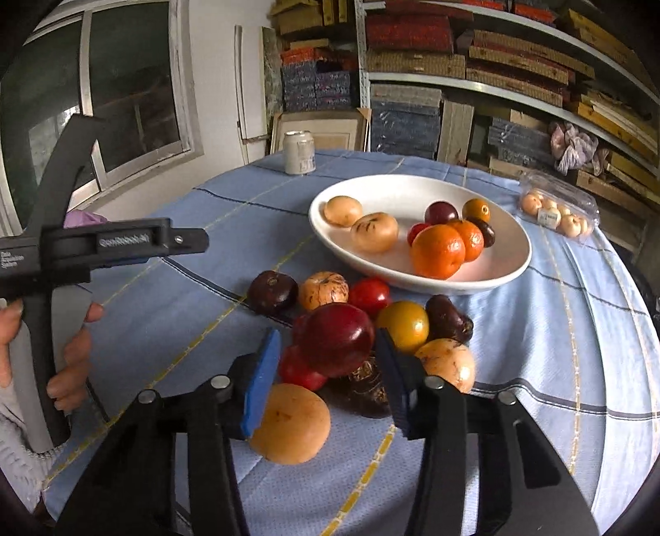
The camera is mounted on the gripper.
Along the viewing direction, how far away is the spot at (251, 324)?
Answer: 19.6cm
What's the depth to the spot at (241, 64)?
Answer: 108.7cm
Say the depth of the spot at (241, 287).
Answer: 23.1cm
